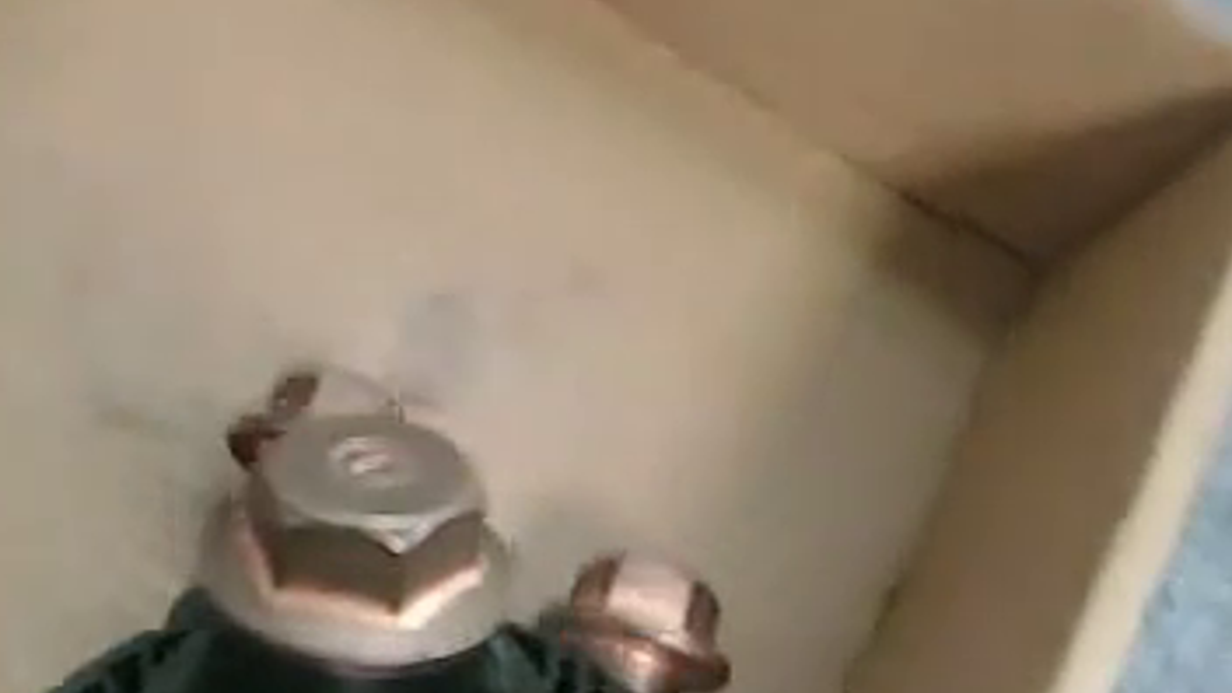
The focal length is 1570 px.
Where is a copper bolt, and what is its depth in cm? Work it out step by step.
Pixel: (645, 614)
Opposite edges: (572, 589), (729, 667)
Size in the image = √((729 - 572)² + (667 - 589)²) = 175 px
Actual size ≈ 1.8 cm
Distance from the camera = focal length × actual size / size in the image = 1570 × 1.8 / 175 = 16.1 cm
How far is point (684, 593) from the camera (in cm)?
16.6
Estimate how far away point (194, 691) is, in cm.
11.0
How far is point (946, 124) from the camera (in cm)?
20.0
